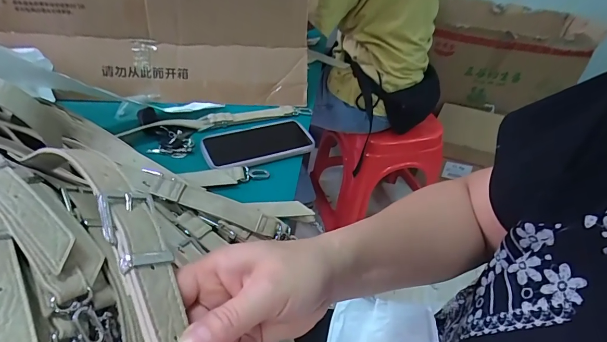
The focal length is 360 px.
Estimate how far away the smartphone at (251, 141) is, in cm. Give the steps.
Edges: (203, 156), (309, 135)
Actual span across the line of sight ≈ 17.0 cm
Apparent span = sqrt((309 - 203)^2 + (156 - 135)^2) = 108 px
Distance from the camera = focal length * actual span / apparent span = 360 * 17.0 / 108 = 56.7 cm
